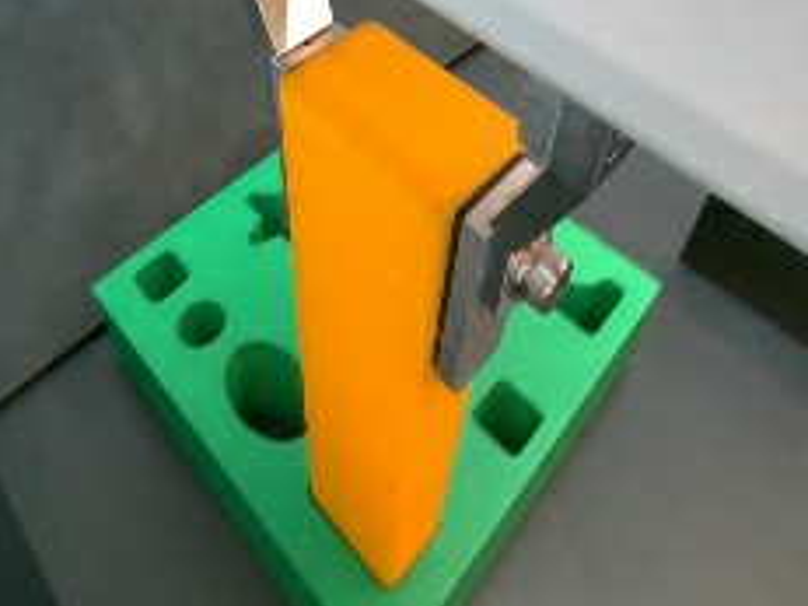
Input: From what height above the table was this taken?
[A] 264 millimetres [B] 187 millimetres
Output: [A] 264 millimetres
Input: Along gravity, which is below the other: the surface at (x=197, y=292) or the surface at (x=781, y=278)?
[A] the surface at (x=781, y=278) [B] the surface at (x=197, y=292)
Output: [A] the surface at (x=781, y=278)
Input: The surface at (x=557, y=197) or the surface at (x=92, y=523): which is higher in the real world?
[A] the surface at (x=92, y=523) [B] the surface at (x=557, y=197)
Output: [B] the surface at (x=557, y=197)
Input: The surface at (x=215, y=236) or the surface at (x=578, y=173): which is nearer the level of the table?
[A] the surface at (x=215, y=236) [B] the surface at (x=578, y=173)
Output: [A] the surface at (x=215, y=236)
